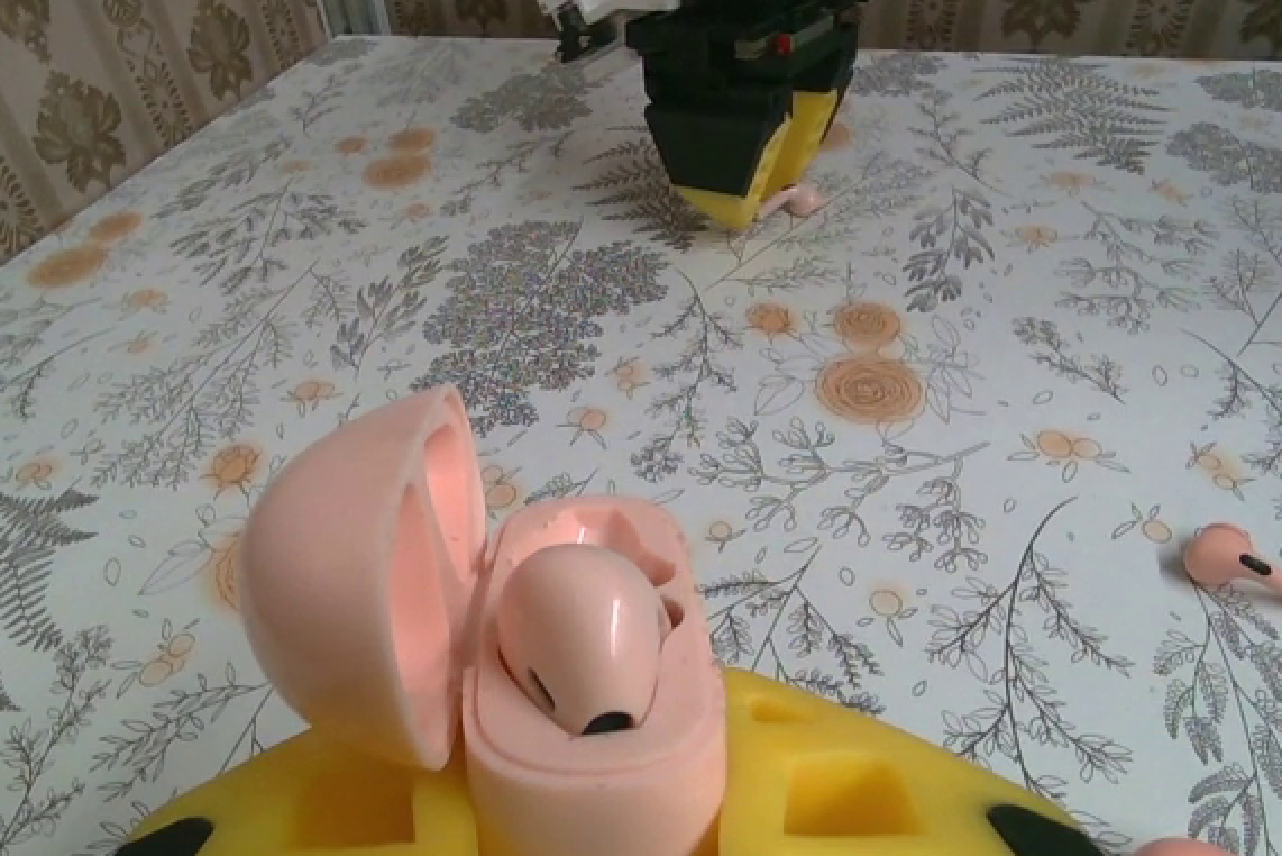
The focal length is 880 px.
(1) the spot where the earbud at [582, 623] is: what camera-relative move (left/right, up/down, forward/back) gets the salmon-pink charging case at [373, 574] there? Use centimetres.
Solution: Right: 1.4 centimetres, then down: 0.5 centimetres, then forward: 0.5 centimetres.
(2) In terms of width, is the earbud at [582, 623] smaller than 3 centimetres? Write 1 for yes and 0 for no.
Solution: 1
